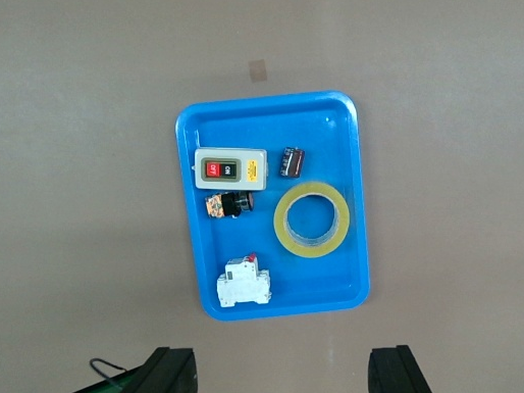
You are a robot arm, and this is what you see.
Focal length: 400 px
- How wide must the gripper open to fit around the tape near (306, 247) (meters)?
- roughly 0.108 m
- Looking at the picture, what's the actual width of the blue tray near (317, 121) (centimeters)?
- Close to 26.2 cm.
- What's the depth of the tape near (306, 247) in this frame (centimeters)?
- Approximately 58.8 cm.
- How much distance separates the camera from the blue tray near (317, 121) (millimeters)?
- It's 599 mm away.
